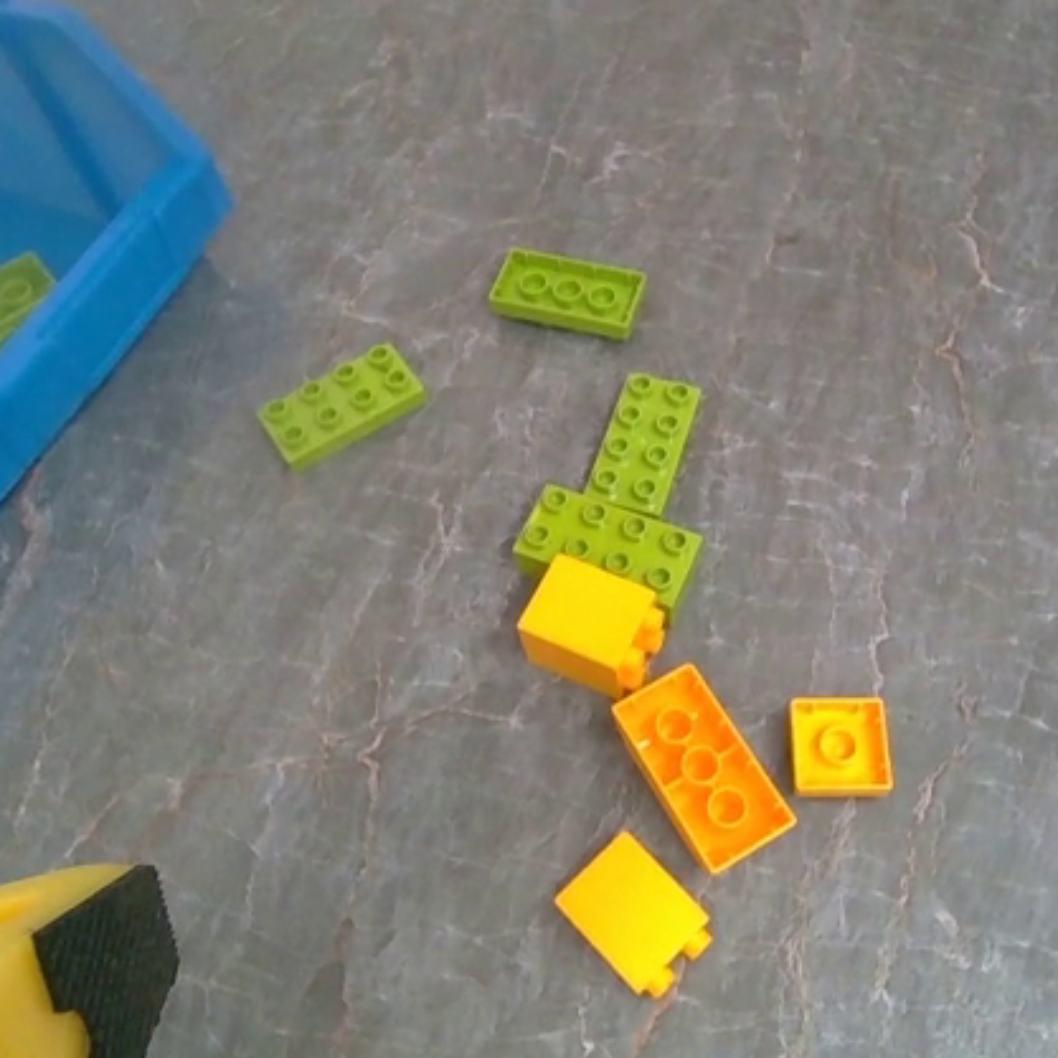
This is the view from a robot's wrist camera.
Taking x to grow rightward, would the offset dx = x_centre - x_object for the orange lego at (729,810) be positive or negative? negative
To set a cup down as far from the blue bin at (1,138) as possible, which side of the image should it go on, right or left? right
